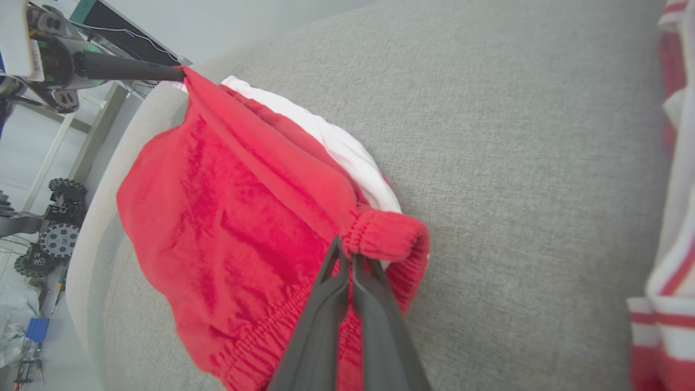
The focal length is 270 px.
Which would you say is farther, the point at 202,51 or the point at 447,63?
the point at 202,51

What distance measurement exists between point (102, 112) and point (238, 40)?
1772mm

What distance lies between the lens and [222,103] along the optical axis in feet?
0.74

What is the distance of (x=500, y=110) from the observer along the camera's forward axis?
0.493 ft

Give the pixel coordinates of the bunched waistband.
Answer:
(385,235)

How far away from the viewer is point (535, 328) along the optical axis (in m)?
0.10

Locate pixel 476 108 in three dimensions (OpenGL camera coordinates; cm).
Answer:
(7.6, 5.2, -15.7)

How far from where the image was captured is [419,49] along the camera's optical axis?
0.20 m

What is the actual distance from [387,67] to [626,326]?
19.8 cm

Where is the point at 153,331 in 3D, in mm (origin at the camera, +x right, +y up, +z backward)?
(-169, -118, -227)

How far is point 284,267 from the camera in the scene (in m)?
0.16

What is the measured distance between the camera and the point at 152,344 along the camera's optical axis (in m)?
0.22

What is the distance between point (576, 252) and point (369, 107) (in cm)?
15.0

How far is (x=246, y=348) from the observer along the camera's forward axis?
0.14 metres

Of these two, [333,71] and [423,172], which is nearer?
[423,172]

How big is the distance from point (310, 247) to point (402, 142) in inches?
3.45

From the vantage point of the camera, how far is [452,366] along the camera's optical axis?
0.376 ft

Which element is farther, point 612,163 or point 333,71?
point 333,71
